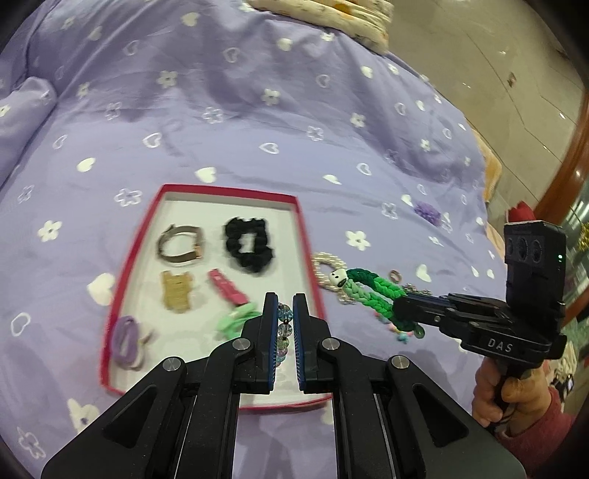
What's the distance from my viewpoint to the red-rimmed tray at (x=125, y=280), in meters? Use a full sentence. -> Seen from the camera, the red-rimmed tray at (x=125, y=280) lies at a depth of 0.195m.
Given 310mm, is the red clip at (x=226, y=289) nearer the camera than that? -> yep
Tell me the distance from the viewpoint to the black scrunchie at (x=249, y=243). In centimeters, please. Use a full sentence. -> The range from the camera to the black scrunchie at (x=249, y=243) is 29.3cm.
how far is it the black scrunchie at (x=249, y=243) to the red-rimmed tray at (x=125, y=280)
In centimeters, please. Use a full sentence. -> The estimated distance from the red-rimmed tray at (x=125, y=280) to the black scrunchie at (x=249, y=243) is 16.1cm.
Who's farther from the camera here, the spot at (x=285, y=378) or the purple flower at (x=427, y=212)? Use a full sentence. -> For the spot at (x=285, y=378) versus the purple flower at (x=427, y=212), the deeper object is the purple flower at (x=427, y=212).
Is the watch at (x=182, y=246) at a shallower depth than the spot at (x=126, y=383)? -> nope
